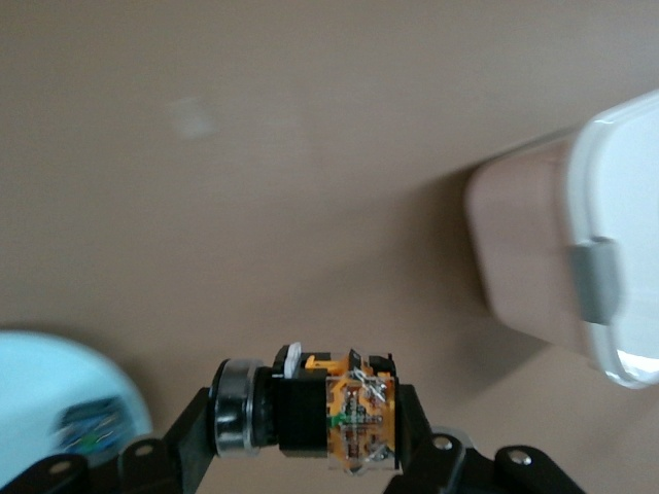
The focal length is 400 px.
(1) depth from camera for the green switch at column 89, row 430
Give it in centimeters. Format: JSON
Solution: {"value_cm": 27}
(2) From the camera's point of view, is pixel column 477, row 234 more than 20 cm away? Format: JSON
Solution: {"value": true}
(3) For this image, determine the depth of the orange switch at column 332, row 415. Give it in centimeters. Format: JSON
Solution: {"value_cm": 14}
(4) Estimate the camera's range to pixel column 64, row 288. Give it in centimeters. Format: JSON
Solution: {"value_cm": 28}
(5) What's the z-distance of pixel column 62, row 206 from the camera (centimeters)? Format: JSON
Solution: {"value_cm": 28}
